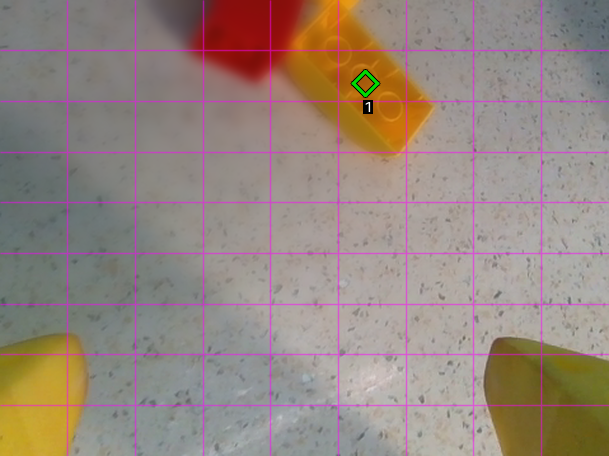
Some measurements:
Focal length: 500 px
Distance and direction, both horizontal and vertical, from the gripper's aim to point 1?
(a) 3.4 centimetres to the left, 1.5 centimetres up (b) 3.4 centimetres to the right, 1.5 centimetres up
b
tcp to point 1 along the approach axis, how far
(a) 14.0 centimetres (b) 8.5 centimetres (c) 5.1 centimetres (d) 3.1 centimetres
a
